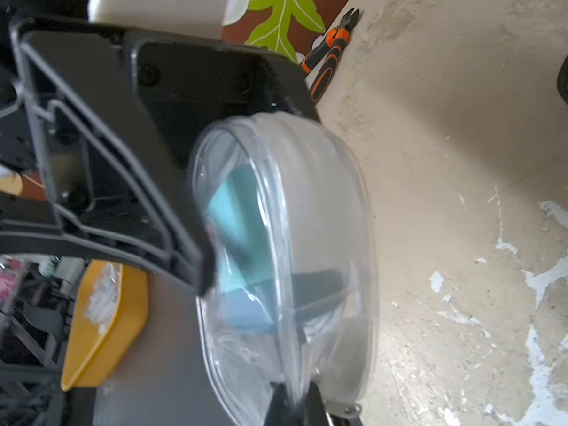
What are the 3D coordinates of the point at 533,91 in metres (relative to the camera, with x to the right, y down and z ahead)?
(0.216, -0.098, 0.271)

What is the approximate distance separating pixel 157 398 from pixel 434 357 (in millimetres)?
481

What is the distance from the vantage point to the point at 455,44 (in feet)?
1.152

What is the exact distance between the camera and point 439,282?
271 mm

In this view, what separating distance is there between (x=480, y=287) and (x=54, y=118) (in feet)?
0.927

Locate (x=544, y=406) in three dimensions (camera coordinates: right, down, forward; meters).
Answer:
(0.167, 0.116, 0.196)

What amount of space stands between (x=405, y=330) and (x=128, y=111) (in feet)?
0.895

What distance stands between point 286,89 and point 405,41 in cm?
35.7

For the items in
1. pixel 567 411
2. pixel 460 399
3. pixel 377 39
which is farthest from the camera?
pixel 377 39

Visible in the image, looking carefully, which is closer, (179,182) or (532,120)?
(179,182)

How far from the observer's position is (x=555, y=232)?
22.5 cm

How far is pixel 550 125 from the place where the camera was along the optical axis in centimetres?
25.2

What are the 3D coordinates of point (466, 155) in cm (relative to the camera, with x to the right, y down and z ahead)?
(17.2, -5.0, 29.6)

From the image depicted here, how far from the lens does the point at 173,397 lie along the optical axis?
504mm

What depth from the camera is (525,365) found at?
21.0cm

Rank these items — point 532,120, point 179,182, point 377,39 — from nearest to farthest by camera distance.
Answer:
point 179,182 → point 532,120 → point 377,39

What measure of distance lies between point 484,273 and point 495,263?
0.011m

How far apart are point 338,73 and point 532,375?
1.401ft

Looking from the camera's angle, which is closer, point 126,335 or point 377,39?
point 377,39

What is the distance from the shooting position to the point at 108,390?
704 mm

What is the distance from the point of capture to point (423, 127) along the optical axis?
0.343m

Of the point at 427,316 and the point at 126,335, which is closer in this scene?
the point at 427,316

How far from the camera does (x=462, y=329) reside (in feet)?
0.805
